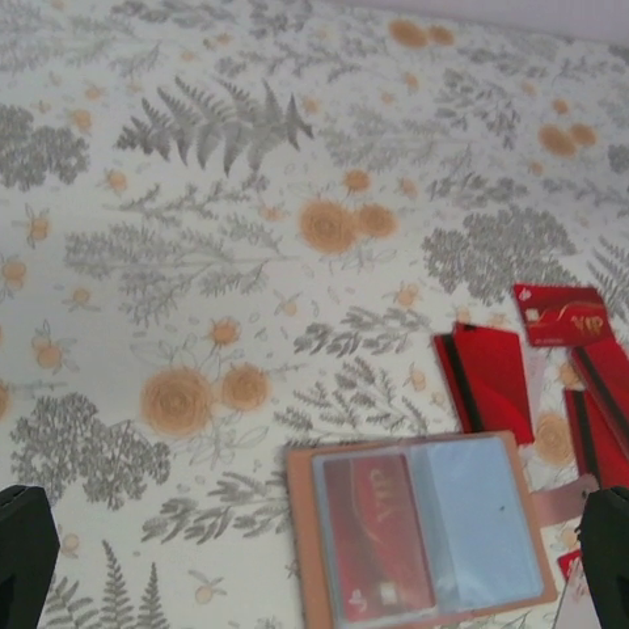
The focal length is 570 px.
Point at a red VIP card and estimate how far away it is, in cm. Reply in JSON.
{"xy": [385, 589], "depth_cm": 31.0}
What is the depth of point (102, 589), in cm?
28.1
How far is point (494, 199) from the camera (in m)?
0.49
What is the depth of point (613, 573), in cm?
8.4
